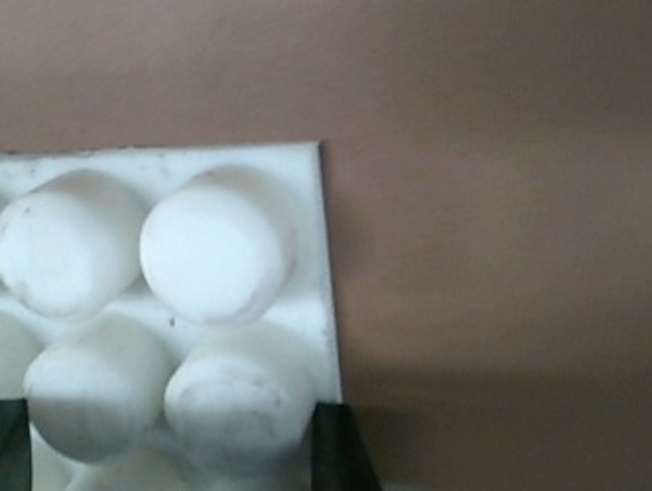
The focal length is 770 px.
what is distance of the spot at pixel 521,259 to the camera
Tell me briefly.
Answer:
0.145 m or so.
Looking at this photo, what's the depth of the spot at pixel 241,251? Tell me briefly.
Answer:
Close to 0.130 m.
depth from camera for the spot at pixel 314,166
Tell me briefly.
Answer:
Around 0.142 m.
What is the distance between the camera and the spot at pixel 623,342? Answer in a sentence.
Answer:
The spot at pixel 623,342 sits about 0.146 m away.
Tell me how far it is between the spot at pixel 369,180 and the spot at pixel 314,166. Answer in a sentence.
Answer:
My estimate is 0.011 m.
The spot at pixel 245,208 is how far from the camera? Tell me briefly.
Answer:
0.130 m or so.
